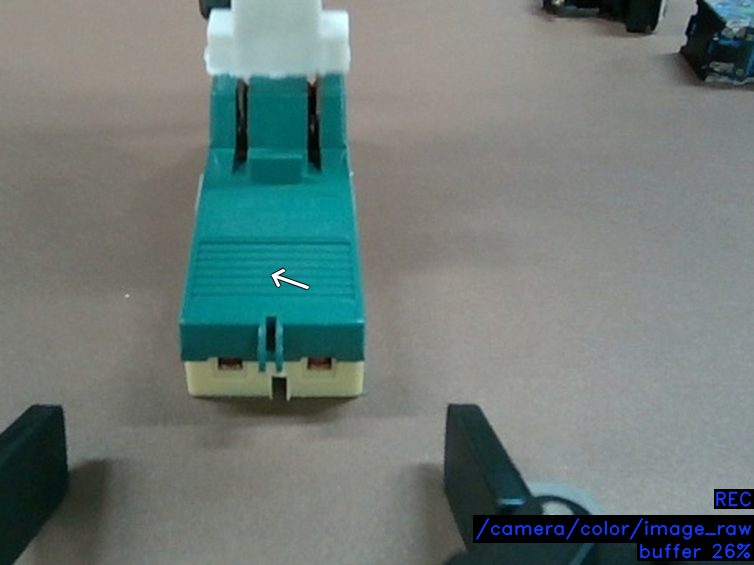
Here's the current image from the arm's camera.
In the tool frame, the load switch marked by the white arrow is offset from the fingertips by 0.005 metres right, 0.044 metres up and 0.004 metres back.
